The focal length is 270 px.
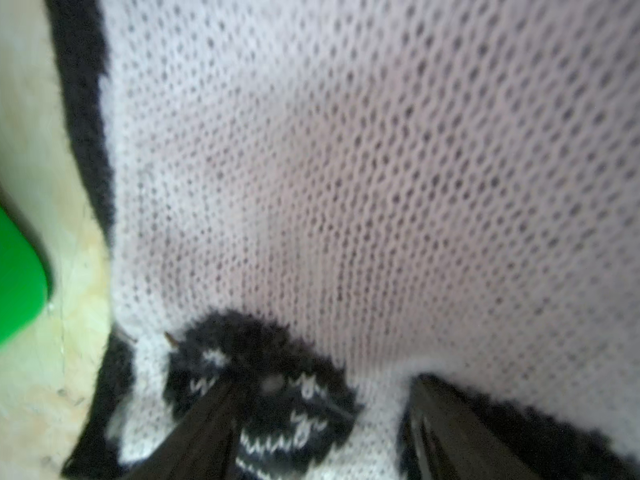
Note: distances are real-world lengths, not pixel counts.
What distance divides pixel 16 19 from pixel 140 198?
0.114 meters

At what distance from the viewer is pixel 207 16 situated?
0.060 m

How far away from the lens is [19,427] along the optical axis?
227 millimetres

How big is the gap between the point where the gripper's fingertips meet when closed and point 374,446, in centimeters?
2.6

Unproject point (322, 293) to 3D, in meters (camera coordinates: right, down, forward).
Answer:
(0.001, 0.015, 0.080)

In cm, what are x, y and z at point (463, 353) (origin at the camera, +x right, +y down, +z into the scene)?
(4.2, 3.1, 7.8)

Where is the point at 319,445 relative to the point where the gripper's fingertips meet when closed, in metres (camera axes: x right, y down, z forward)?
(-0.001, 0.017, 0.000)

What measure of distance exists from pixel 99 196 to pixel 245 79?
5.8cm

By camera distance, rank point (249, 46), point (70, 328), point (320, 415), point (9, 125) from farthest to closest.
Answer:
point (70, 328) > point (9, 125) > point (320, 415) > point (249, 46)

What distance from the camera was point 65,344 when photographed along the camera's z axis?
0.572ft

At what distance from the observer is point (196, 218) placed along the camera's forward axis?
0.259 feet

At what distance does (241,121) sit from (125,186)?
0.040 meters

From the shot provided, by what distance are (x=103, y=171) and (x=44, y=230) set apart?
11.3cm

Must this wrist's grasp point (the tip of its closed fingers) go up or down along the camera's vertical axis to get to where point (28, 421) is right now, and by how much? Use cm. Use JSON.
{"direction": "down", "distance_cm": 8.8}

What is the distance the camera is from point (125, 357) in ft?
0.320

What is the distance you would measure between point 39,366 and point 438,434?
0.854 feet

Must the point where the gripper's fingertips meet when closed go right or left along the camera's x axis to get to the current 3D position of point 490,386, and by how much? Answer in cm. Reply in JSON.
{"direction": "right", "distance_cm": 4.9}

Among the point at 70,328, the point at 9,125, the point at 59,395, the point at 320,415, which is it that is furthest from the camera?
the point at 59,395

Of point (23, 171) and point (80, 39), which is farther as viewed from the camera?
point (23, 171)

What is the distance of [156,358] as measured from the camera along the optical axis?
95 millimetres

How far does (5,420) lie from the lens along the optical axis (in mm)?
230

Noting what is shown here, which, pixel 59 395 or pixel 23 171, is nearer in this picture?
pixel 23 171

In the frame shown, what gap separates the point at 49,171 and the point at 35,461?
0.869ft

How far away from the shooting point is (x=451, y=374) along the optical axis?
0.082 meters

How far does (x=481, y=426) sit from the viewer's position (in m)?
0.067

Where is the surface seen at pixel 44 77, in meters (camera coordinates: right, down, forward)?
(-0.122, -0.067, 0.118)

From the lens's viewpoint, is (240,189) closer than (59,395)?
Yes
